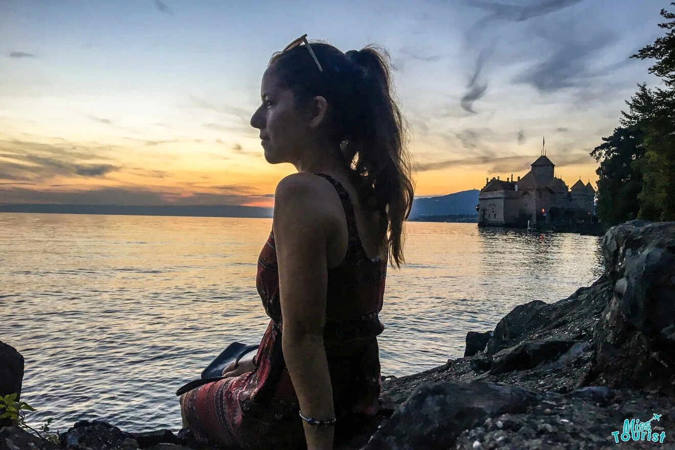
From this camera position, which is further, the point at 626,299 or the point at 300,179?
the point at 626,299

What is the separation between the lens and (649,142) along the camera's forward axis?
3089 cm

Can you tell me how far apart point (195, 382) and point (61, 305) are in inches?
649

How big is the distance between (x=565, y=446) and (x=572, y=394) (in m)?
0.63

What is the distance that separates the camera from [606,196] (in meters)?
50.4

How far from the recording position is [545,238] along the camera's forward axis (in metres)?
79.2

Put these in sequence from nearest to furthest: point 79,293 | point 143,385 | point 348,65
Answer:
point 348,65
point 143,385
point 79,293

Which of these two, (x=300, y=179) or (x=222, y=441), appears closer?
(x=300, y=179)

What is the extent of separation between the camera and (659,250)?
256 cm

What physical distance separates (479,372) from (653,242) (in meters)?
2.97

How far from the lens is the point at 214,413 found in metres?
2.49

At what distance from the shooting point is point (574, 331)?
493 centimetres

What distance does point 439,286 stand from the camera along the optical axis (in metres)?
22.8

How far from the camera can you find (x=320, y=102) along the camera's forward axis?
2.12 meters

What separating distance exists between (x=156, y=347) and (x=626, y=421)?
34.5 ft

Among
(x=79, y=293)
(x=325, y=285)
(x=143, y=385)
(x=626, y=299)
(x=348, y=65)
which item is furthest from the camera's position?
(x=79, y=293)

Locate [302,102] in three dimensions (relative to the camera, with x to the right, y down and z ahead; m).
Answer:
(-0.16, -0.56, 2.15)

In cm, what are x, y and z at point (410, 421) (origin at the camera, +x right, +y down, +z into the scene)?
(31, 83, 201)

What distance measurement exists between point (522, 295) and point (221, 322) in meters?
12.4

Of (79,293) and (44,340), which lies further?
(79,293)

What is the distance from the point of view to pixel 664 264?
2.50m

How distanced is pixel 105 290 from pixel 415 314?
1386cm

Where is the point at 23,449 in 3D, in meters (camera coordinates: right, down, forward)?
(-1.57, 1.12, 2.36)
